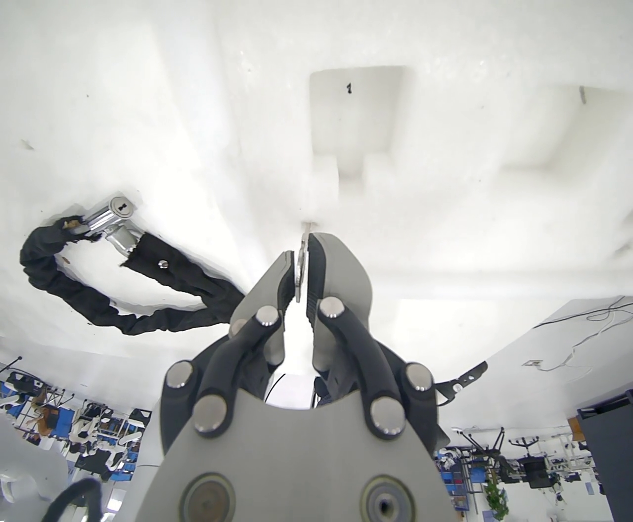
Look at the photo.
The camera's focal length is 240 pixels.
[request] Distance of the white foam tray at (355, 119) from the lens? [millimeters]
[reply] 119 millimetres
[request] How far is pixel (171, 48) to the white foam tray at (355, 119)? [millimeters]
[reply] 93 millimetres
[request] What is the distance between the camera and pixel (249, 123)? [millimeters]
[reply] 124 millimetres
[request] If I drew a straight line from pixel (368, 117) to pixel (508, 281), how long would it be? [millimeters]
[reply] 189 millimetres
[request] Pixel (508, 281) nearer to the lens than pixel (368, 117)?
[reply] nope
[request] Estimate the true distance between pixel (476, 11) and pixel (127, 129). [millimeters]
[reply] 181 millimetres
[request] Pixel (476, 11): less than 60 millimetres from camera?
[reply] nope
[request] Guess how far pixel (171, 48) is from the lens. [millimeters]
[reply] 101 millimetres
